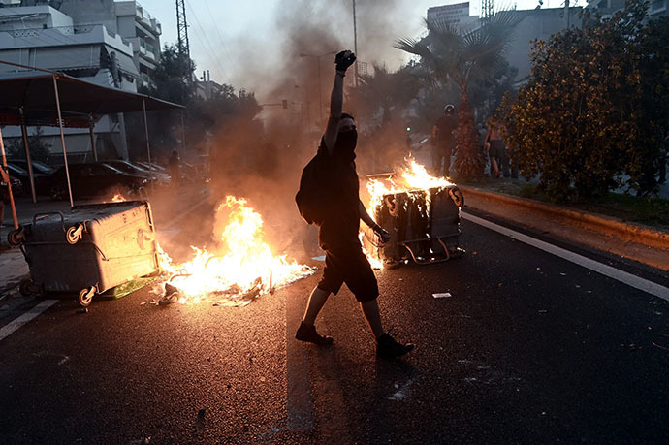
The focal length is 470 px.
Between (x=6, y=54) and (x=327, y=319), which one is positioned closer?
(x=327, y=319)

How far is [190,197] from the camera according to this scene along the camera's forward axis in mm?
15422

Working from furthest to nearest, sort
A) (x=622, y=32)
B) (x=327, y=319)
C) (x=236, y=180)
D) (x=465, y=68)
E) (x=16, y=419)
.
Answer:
1. (x=236, y=180)
2. (x=465, y=68)
3. (x=622, y=32)
4. (x=327, y=319)
5. (x=16, y=419)

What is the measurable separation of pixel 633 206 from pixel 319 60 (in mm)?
43351

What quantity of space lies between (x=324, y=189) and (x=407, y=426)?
1.61 meters

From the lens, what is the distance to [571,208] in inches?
282

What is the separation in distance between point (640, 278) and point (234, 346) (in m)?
3.85

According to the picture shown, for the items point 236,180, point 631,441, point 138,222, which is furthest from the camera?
point 236,180

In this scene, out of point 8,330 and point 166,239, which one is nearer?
point 8,330

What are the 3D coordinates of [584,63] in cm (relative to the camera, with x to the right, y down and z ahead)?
(371, -236, 702)

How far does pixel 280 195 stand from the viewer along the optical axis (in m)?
13.8

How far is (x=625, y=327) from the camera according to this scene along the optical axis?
11.6 feet

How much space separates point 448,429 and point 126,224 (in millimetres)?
4048

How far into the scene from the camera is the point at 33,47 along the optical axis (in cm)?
3841

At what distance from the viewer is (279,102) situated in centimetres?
4766

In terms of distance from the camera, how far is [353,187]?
3.38 metres

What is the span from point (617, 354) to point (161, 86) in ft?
139

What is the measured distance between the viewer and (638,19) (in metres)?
7.03

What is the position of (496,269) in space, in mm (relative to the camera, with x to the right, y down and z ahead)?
(1804, 517, 5250)

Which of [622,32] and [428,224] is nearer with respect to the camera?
[428,224]

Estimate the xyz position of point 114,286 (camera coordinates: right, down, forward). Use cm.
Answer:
(-230, 67, 495)

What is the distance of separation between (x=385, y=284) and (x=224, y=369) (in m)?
2.16

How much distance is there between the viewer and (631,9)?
7.03m
